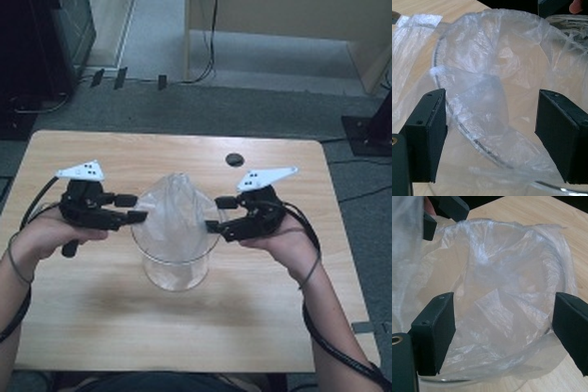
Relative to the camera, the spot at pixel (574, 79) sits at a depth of 0.205 metres.
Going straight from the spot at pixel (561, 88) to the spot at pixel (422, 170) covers 0.164 metres.
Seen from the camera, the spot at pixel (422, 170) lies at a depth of 0.072 metres.
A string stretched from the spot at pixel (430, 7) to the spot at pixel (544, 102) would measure 0.444 metres.
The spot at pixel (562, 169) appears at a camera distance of 0.082 metres.
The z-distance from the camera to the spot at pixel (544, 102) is 0.099 metres.
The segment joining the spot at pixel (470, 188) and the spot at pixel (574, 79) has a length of 0.166 metres.
